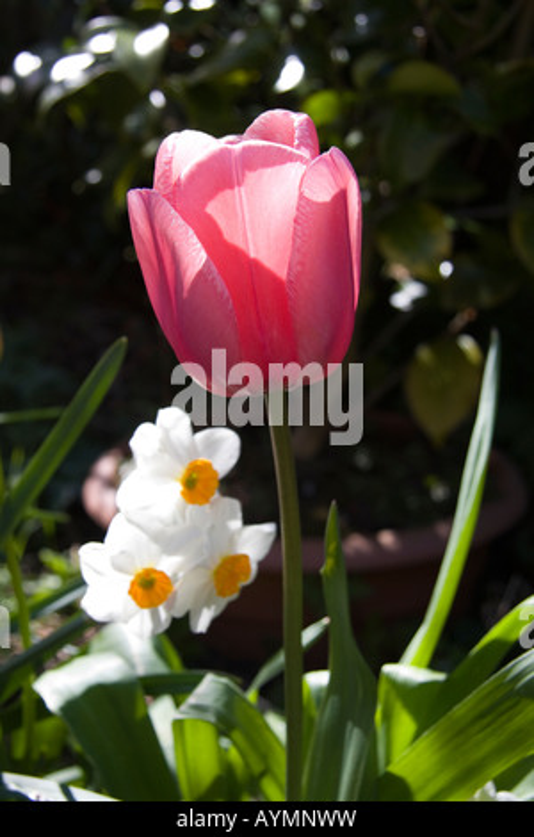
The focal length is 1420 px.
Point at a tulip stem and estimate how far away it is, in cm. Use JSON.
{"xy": [289, 586], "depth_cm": 48.5}
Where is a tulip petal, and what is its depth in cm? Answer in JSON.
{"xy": [248, 235], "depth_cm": 44.2}
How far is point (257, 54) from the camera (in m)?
0.905
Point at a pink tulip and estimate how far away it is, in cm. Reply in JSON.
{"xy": [253, 246], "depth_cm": 44.3}
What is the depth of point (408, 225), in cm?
94.5
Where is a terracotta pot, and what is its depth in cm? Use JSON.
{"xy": [367, 565], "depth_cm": 95.0}
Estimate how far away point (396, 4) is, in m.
0.914
